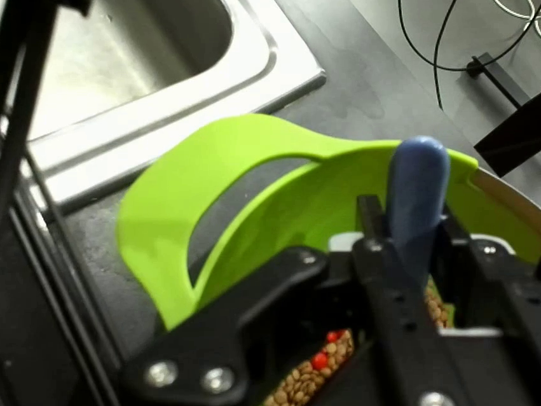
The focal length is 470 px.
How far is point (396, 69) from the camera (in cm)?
34.6
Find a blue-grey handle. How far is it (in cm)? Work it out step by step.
Pixel: (421, 162)
Opposite edges: (386, 207), (439, 216)
Apparent size = √((439 − 386)² + (216 − 207)²) = 54 px
Actual size ≈ 1.7 cm
Distance from the camera = focal length × actual size / apparent size = 470 × 1.7 / 54 = 14.8 cm
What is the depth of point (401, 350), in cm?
8.0
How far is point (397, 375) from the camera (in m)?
0.073
